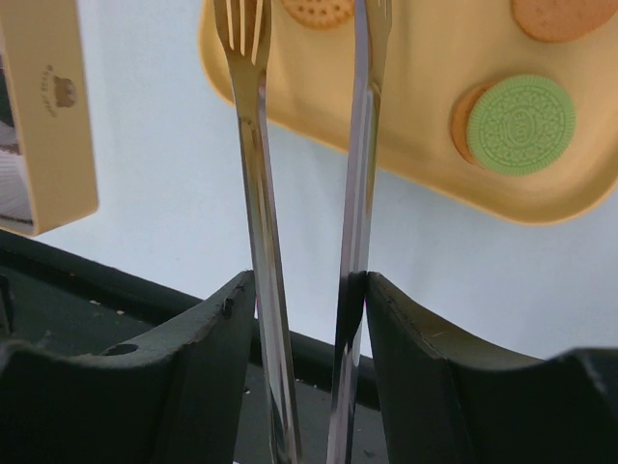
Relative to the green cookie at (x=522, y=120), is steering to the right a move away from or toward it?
Toward
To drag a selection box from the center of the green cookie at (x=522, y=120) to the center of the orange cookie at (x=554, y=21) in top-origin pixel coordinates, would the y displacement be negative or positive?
Negative
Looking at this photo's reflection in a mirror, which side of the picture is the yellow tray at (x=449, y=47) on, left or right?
Left
